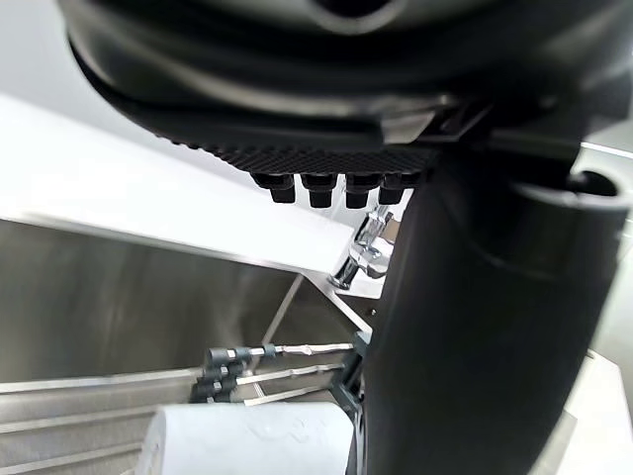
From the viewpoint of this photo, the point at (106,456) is 185 mm away.
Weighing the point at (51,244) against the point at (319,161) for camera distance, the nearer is the point at (319,161).
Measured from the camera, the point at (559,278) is 43 mm away.
